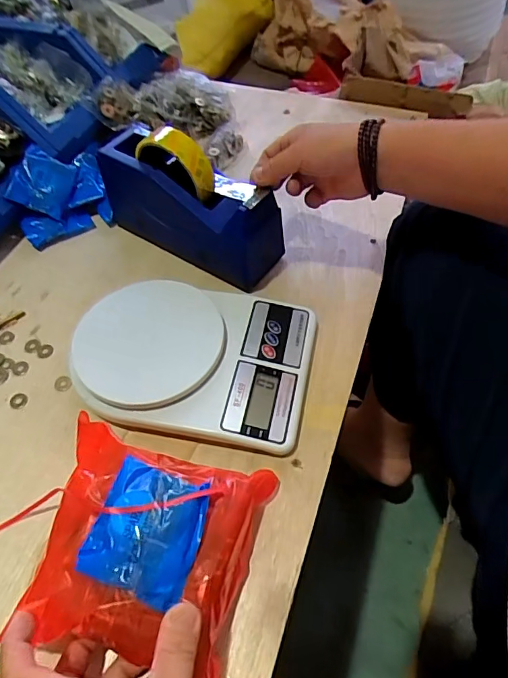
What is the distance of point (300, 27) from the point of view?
1185 millimetres

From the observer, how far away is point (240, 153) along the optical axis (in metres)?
0.636

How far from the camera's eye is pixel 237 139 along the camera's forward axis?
0.637 m

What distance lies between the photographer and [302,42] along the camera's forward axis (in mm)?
1214

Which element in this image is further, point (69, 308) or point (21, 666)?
point (69, 308)

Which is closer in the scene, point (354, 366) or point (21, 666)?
point (21, 666)

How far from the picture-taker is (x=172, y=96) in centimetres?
66.7

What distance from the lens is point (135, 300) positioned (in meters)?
0.455

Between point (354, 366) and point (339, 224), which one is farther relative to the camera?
point (339, 224)

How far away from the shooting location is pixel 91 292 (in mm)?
509

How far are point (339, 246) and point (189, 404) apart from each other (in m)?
0.260

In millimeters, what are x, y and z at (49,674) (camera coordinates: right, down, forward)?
(-109, 179, 256)

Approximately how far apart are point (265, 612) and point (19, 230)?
0.486 meters

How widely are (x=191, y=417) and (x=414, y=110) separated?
560mm

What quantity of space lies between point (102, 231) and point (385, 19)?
0.893 meters

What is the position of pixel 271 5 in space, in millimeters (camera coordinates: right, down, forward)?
(48, -902, 1301)

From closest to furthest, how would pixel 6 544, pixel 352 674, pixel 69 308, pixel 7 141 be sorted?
pixel 6 544 → pixel 69 308 → pixel 7 141 → pixel 352 674

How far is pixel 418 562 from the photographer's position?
0.710 meters

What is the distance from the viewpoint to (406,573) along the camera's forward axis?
0.702 meters

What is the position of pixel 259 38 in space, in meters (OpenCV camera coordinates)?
(0.015, -0.790, 1.260)

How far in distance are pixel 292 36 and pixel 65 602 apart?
1.326 meters

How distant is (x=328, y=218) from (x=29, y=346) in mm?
356

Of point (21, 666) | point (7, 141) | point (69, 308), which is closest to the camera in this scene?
point (21, 666)
